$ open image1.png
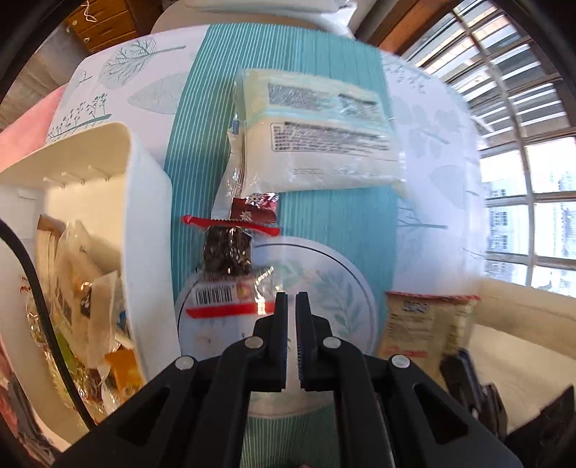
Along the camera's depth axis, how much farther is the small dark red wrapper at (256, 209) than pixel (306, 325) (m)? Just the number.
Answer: 0.081
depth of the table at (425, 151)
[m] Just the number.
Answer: 0.216
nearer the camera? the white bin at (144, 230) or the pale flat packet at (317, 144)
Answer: white bin
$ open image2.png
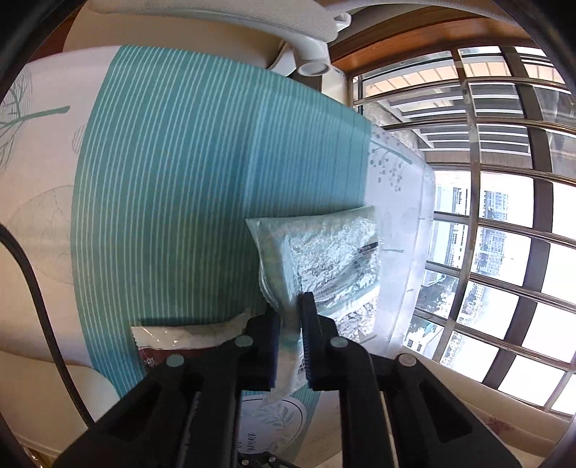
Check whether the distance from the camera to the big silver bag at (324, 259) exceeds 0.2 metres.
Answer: no
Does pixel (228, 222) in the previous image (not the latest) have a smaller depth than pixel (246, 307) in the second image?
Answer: no
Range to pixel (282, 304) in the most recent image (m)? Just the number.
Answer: 0.117
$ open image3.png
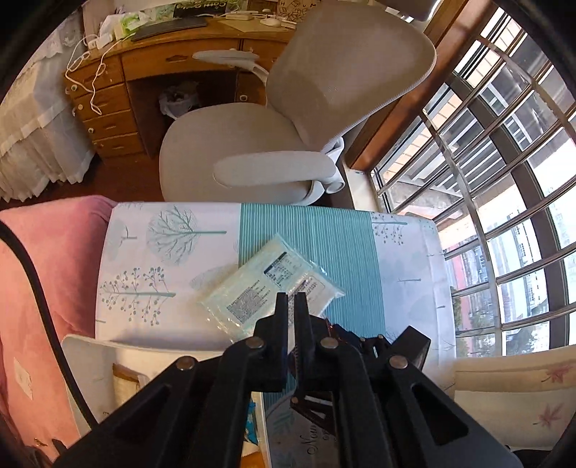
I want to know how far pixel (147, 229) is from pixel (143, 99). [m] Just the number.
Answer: 0.973
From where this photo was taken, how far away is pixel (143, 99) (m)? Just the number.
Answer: 0.751
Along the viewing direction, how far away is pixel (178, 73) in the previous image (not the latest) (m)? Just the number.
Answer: 0.090
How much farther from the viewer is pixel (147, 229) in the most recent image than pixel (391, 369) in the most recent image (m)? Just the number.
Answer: 0.230
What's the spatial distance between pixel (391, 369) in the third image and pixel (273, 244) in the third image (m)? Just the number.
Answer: 0.268
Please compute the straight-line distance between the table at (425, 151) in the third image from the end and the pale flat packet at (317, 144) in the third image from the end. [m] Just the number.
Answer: 0.169
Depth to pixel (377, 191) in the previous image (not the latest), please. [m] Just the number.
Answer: 0.198
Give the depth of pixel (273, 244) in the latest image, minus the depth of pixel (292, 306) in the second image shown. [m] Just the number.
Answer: 0.202
